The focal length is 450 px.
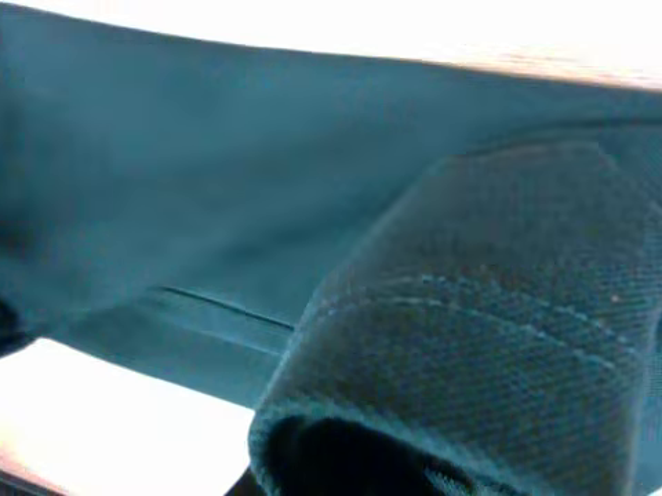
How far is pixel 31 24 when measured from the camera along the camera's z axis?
0.176 m

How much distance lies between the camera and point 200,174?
0.577 ft

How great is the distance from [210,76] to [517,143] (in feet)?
0.348

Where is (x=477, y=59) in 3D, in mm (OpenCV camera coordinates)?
(43, -55, 129)

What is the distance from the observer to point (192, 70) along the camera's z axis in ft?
0.524

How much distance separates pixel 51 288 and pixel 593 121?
0.254m

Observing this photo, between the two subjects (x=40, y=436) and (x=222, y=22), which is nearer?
(x=222, y=22)

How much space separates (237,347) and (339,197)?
0.092m

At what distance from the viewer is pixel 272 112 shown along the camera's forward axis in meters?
0.155

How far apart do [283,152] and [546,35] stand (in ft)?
0.290

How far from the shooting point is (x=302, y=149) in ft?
0.514

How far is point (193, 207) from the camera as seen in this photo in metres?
0.183

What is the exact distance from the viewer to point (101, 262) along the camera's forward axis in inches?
8.39

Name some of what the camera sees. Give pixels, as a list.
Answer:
- fabric [498,303]

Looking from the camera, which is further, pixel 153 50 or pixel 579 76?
pixel 153 50

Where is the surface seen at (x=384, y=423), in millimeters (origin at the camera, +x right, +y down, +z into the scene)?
(9, 29, 74)

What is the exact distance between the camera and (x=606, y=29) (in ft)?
0.383

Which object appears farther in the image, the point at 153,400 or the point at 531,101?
the point at 153,400
